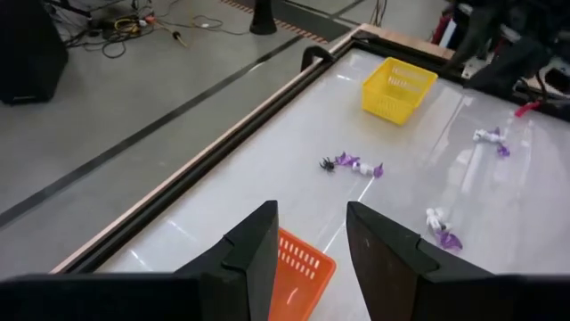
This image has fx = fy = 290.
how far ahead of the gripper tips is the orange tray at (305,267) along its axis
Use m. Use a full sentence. Counting only the direction the gripper points, the orange tray at (305,267) is ahead of the jaw tips by 0.182m.
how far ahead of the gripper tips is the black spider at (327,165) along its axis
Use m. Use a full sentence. Counting only the direction the gripper points, the black spider at (327,165) is ahead of the jaw tips by 0.353m.
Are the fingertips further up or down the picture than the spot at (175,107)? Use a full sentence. The fingertips are further down in the picture.
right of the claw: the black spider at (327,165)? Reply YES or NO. YES
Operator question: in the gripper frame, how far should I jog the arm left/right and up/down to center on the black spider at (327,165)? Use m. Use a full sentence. The alignment correction needed for the black spider at (327,165) in the gripper frame is 0.054m right and 0.111m down.
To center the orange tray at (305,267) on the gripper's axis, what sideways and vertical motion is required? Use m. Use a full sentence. In the gripper's own frame, pointing the fingers straight at the orange tray at (305,267) calls for a shift of 0.011m right and 0.176m down.
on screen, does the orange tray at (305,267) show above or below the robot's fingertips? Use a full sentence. The orange tray at (305,267) appears below the robot's fingertips in the photo.
